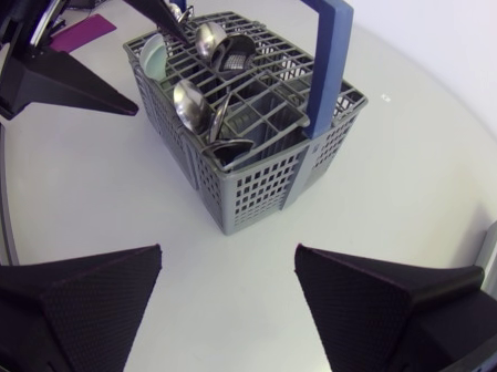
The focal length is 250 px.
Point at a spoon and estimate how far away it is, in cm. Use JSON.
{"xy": [193, 110], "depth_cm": 14.7}
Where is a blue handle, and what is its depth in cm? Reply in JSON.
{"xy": [333, 10], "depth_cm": 9.1}
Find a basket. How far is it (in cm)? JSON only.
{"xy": [247, 188], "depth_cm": 17.7}
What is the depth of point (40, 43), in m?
0.10
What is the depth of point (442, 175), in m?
0.29
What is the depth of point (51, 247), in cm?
23.7
